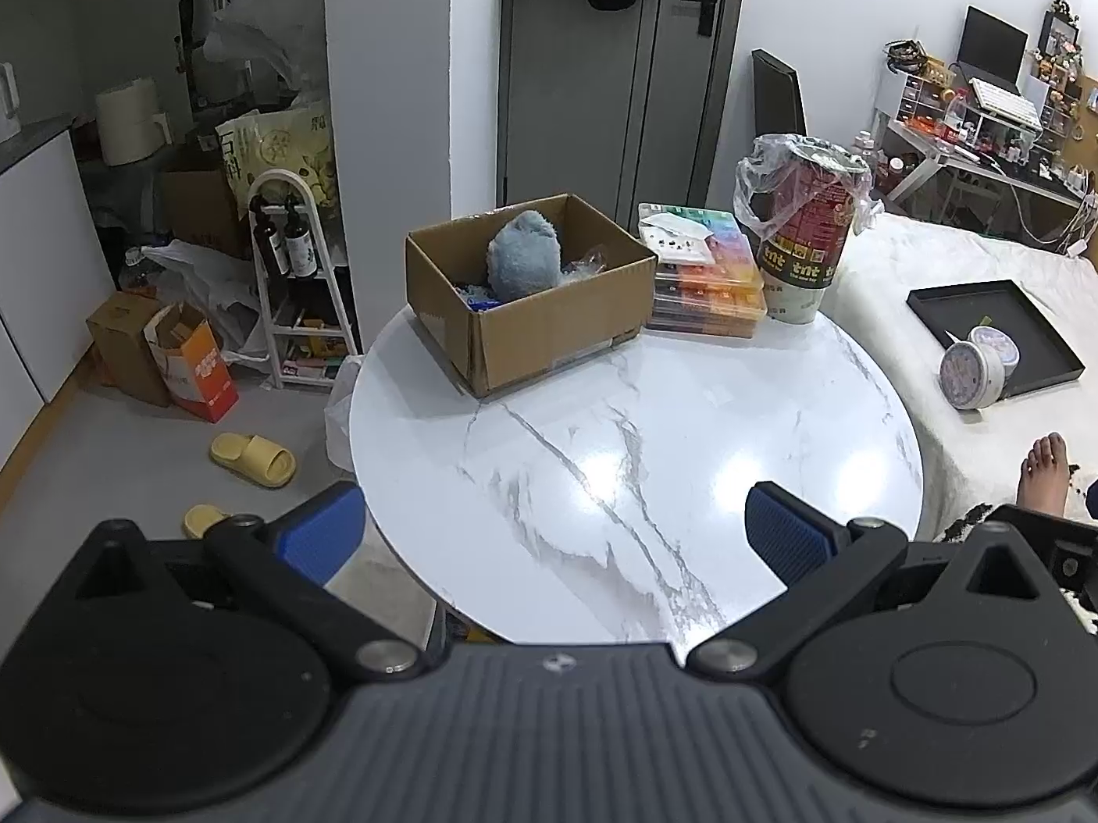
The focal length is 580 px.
Operator: Would you say the cardboard box seen at (x=500, y=346) is wider than 550 millimeters?
A) No
B) Yes
Robot: A) No
Operator: With the cardboard box seen at (x=500, y=346) as the goal, is the required motion of the plastic bag seen at (x=787, y=170) to the left or to the right in the image?
A) left
B) right
Robot: A) left
Operator: Tell me whether the grey-blue plush toy is left or right of the plastic bag seen at (x=787, y=170) in the image.
A) left
B) right
Robot: A) left
Operator: Quick one: in the image, is the cardboard box seen at (x=500, y=346) down or up from the plastic bag seen at (x=787, y=170)?
A) down
B) up
Robot: A) down
